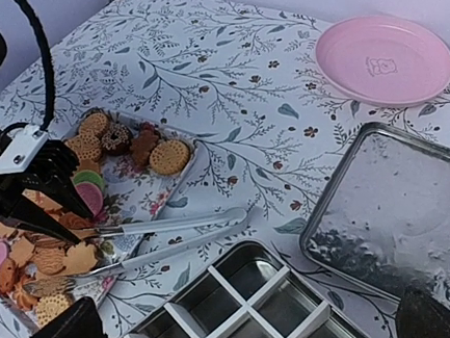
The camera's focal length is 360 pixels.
Someone directly behind the camera, looking where it looks, wants to face the tray at pixel (407, 212). Should they turn left or right? right
Do you disagree or agree: the gripper isn't to the right of the cookie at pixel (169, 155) in the wrist camera image. disagree
